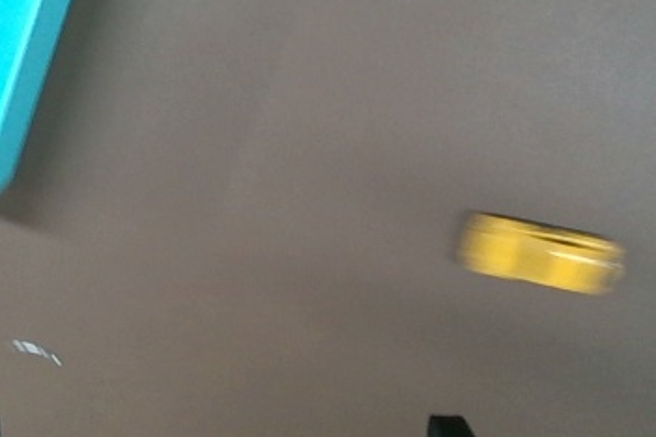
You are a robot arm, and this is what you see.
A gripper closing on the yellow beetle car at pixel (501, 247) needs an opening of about 46 mm.
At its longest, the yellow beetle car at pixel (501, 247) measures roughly 136 mm.
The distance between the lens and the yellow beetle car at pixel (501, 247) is 573 mm.
